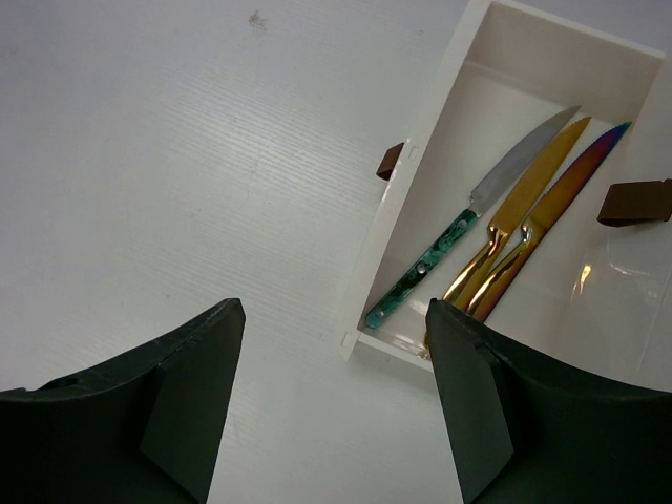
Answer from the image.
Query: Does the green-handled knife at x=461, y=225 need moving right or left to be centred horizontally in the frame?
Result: left
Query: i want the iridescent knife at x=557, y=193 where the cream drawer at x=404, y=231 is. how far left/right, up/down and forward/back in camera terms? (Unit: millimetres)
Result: 116 left, 29 down, 9 forward
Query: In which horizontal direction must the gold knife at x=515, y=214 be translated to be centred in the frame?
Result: left
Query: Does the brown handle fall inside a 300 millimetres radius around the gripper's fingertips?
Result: Yes.
